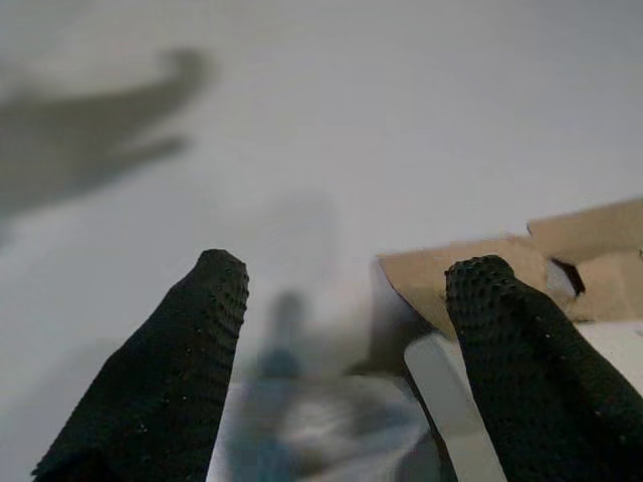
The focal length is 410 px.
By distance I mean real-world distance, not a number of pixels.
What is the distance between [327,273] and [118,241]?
80 millimetres

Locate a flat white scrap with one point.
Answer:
(442, 403)

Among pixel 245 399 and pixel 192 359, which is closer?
pixel 192 359

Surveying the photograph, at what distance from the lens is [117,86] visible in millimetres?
201

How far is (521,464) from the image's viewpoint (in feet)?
0.225

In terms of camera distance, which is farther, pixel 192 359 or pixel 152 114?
pixel 152 114

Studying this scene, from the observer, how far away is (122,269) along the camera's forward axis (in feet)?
0.479

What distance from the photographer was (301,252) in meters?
0.160

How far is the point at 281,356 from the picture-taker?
136mm

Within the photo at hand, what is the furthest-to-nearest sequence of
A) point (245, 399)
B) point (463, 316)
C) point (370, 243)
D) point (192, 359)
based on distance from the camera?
point (370, 243), point (245, 399), point (463, 316), point (192, 359)

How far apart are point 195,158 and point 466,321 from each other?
0.137 m

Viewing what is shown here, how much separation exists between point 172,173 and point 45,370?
0.087 m

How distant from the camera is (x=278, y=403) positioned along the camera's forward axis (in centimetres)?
12.7

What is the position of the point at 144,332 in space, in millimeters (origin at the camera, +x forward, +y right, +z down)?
(69, -30, 16)

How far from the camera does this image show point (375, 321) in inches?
5.83

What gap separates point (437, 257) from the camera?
16.6 centimetres

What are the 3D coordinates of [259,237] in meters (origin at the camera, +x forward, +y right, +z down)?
(0.161, -0.025, 0.001)
